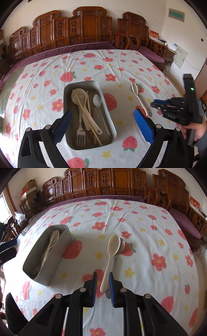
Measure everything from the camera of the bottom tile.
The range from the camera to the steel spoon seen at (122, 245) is 213 millimetres.
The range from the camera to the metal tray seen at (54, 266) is 196 millimetres.
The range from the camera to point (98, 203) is 435 millimetres.
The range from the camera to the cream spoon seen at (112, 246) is 212 millimetres.
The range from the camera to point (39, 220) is 489 millimetres.
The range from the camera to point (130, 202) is 421 millimetres.
